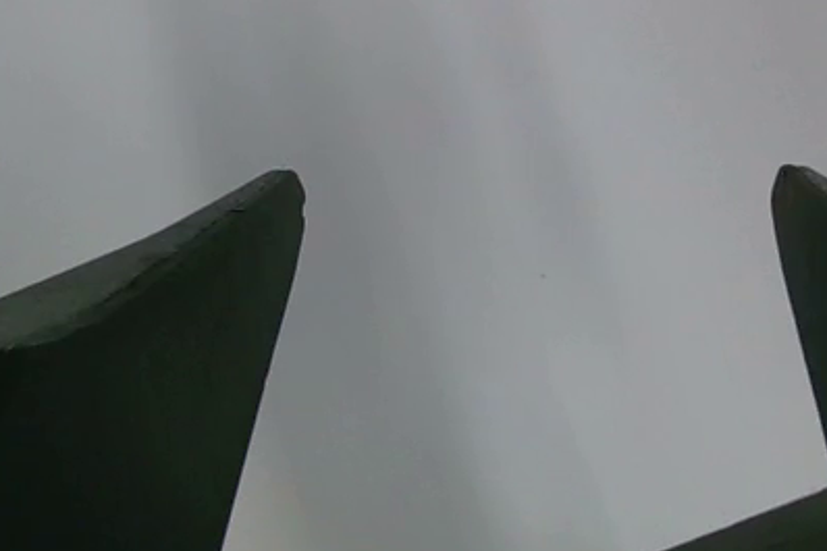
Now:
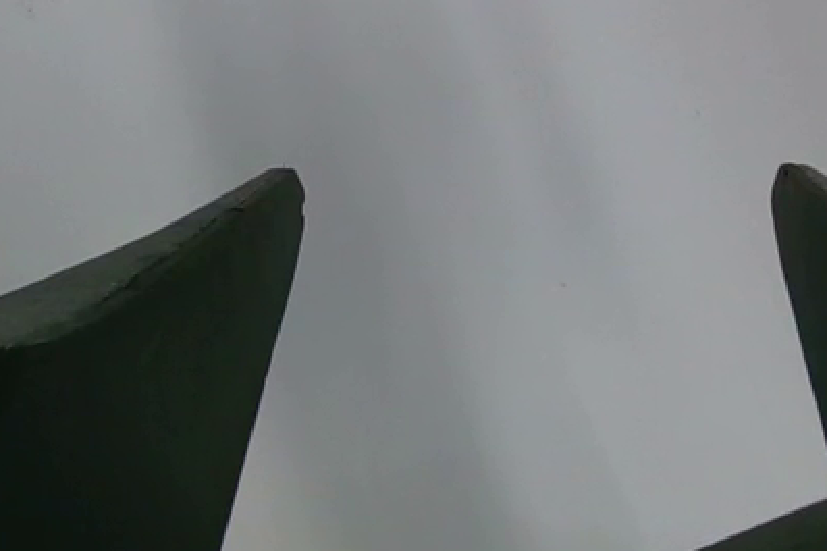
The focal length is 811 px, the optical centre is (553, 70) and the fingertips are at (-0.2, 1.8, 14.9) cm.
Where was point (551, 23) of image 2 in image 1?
[541, 22]
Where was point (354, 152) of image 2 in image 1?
[342, 154]
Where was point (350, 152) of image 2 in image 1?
[338, 154]
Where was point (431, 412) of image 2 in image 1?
[413, 413]
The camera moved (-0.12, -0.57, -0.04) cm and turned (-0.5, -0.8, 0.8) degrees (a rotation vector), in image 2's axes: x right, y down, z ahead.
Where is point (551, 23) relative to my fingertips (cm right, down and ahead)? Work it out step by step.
Same point in image 1: (541, 22)
Lens distortion: small
With the camera's turn undone = (541, 22) rotated by (0.5, 0.8, -0.8) degrees = (552, 15)
Shift in y = 15 − 23 = -8 px, too small to triangulate
Depth ≈ 36.5 cm
Right of the camera = (x − centre x) × depth / focal length = (551 − 553) × 36.5 / 811 = -0.1 cm
Down from the camera = (y − centre y) × depth / focal length = (23 − 70) × 36.5 / 811 = -2.1 cm
From the fingertips = (right, down, depth) − fingertips = (-0.1, -2.1, 36.5) − (-0.2, 1.8, 14.9) = (0.1, -3.9, 21.6) cm
If I closed now, would that point be between the fingertips? no
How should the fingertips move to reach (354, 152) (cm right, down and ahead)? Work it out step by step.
Same point in image 1: (342, 154)
Lens distortion: too large to triangulate
Depth ≈ 35.0 cm
Right of the camera = (x − centre x) × depth / focal length = (354 − 553) × 35.0 / 811 = -8.6 cm
Down from the camera = (y − centre y) × depth / focal length = (152 − 70) × 35.0 / 811 = 3.5 cm
From the fingertips = (right, down, depth) − fingertips = (-8.6, 3.5, 35.0) − (-0.2, 1.8, 14.9) = (-8.4, 1.7, 20.1) cm
If I closed now, would that point be between the fingertips? no
